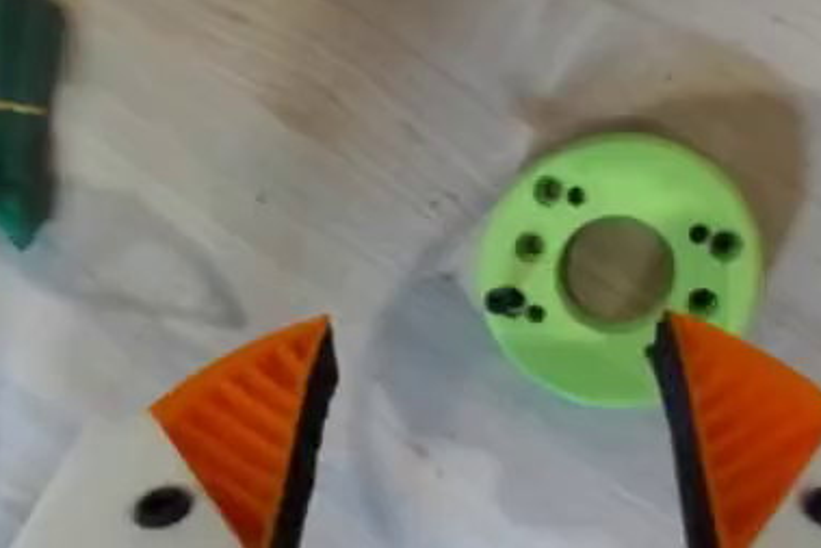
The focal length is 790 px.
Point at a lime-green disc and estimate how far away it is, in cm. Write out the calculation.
Location: (624, 174)
Endpoints: (506, 351), (727, 178)
Span in pixels = sqrt((727 - 506)^2 + (351 - 178)^2) = 281 px
Real span: about 8.9 cm
Distance from the camera = focal length * real span / span in pixels = 790 * 8.9 / 281 = 25.0 cm
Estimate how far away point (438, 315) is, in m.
0.287
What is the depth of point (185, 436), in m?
0.139
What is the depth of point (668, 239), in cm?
24.8
